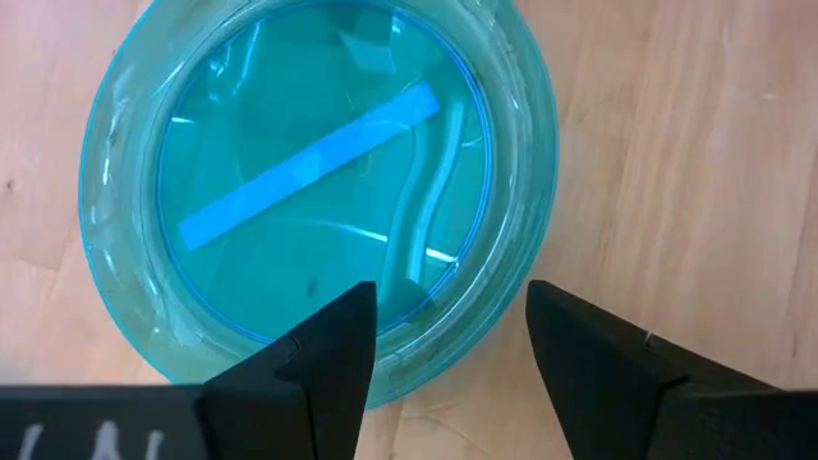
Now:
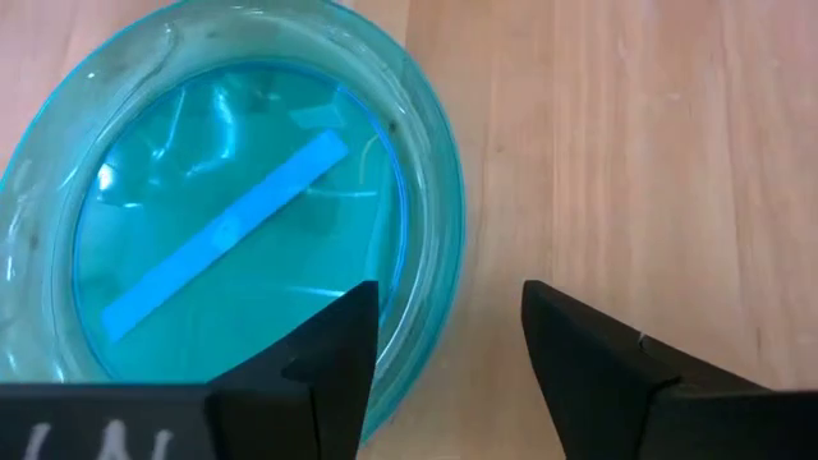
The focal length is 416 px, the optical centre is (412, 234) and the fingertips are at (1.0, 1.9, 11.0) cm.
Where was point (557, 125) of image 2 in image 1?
[641, 106]
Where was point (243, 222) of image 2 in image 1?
[326, 161]
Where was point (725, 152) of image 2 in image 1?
[808, 162]
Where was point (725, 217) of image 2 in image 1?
[792, 225]
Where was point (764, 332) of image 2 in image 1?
[801, 338]
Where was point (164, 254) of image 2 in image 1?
[244, 178]
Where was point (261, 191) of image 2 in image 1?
[350, 134]
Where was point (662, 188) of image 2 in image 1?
[734, 186]
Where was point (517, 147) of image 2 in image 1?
[596, 121]
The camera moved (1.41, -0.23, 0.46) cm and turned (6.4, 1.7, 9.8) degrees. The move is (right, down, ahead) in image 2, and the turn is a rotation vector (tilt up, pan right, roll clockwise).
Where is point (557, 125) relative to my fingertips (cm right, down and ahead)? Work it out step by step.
Same point in image 1: (641, 106)
Lens distortion: small
Without the rotation = (641, 106) rotated by (-6.4, -1.7, -9.8) degrees = (598, 123)
Shift in x = 598 − 557 = 41 px
Pixels from centre = 598 − 412 = 186 px
Depth = (focal length × move right − pixels from centre × move ahead) / shift = (416 × 1.41 − 186 × 0.46) / 41 = (586.56 − 85.56) / 41 = 501 / 41 = 12.2 cm
Right of the camera = (x − centre x) × depth / focal length = (557 − 412) × 12.2 / 416 = 4.3 cm
Down from the camera = (y − centre y) × depth / focal length = (125 − 234) × 12.2 / 416 = -3.2 cm
From the fingertips = (right, down, depth) − fingertips = (4.3, -3.2, 12.2) − (1.0, 1.9, 11.0) = (3.3, -5.1, 1.2) cm
If I closed now, would that point be between the fingertips? no
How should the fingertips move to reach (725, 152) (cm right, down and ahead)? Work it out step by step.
Same point in image 1: (808, 162)
Lens distortion: small
Without the rotation = (808, 162) rotated by (-6.4, -1.7, -9.8) degrees = (764, 148)
Shift in x = 764 − 725 = 39 px
Pixels from centre = 764 − 412 = 352 px
Depth = (focal length × move right − pixels from centre × move ahead) / shift = (416 × 1.41 − 352 × 0.46) / 39 = (586.56 − 161.92) / 39 = 424.64 / 39 = 10.9 cm
Right of the camera = (x − centre x) × depth / focal length = (725 − 412) × 10.9 / 416 = 8.2 cm
Down from the camera = (y − centre y) × depth / focal length = (152 − 234) × 10.9 / 416 = -2.1 cm
From the fingertips = (right, down, depth) − fingertips = (8.2, -2.1, 10.9) − (1.0, 1.9, 11.0) = (7.2, -4.0, -0.1) cm
If I closed now, would that point be between the fingertips? no
